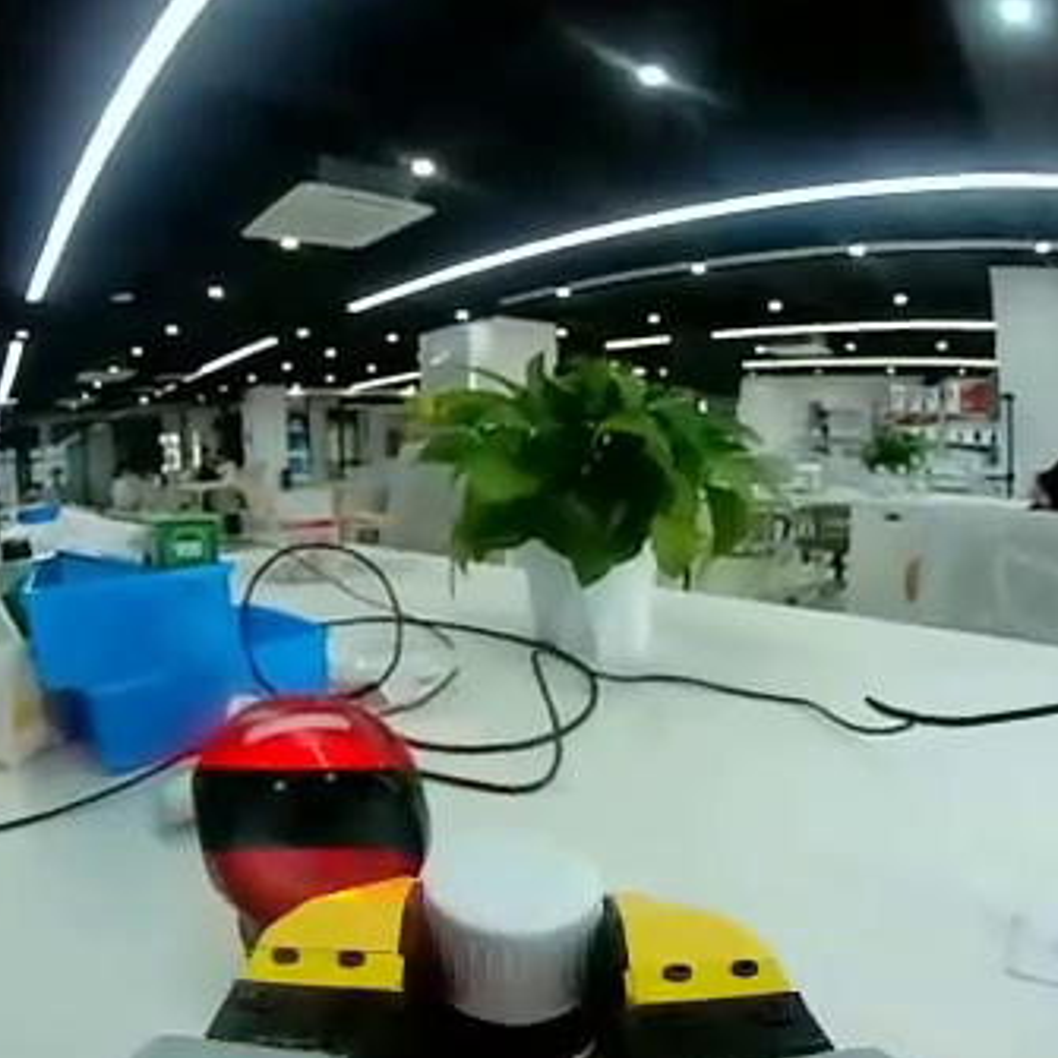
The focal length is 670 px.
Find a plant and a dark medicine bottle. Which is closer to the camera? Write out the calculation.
Plant: pixel (592, 462), depth ≈ 60.2 cm
Dark medicine bottle: pixel (538, 1053), depth ≈ 8.3 cm
Compare the depths: 8.3 < 60.2
Answer: dark medicine bottle
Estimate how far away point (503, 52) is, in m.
2.32
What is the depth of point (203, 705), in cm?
45.9
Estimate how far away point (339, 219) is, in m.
3.70
